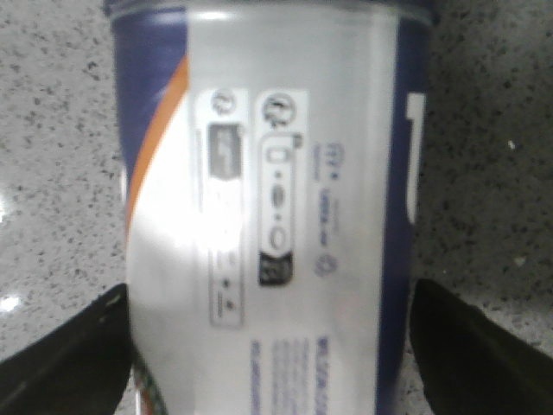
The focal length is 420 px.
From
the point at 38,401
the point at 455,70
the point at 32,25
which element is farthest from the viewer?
the point at 32,25

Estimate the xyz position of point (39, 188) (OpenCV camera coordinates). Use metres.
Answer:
(-0.094, -0.004, 0.172)

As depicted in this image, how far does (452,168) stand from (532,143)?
0.025 metres

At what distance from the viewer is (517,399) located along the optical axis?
0.071 m

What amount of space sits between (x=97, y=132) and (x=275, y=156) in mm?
111

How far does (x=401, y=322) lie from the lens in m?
0.099

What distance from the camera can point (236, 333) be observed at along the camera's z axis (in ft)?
0.277

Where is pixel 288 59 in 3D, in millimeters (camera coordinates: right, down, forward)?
(3, -24, 74)

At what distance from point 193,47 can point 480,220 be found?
0.372 ft

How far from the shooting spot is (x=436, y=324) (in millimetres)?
102

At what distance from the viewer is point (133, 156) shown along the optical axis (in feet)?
0.279

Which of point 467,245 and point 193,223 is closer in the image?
point 193,223

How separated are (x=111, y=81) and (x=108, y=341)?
99mm

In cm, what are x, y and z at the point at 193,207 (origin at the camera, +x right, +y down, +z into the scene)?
(-1.5, 0.2, 8.1)

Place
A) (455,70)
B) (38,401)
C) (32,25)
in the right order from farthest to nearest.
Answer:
(32,25) > (455,70) > (38,401)

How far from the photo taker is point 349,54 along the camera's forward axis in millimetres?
76

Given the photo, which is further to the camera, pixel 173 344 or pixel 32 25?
pixel 32 25

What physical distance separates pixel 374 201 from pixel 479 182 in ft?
0.245

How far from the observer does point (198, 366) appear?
0.088m

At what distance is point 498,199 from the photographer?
0.141 meters

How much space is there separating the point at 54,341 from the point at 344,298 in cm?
5.7

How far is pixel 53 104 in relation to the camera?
164mm

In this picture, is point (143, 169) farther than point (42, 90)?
No
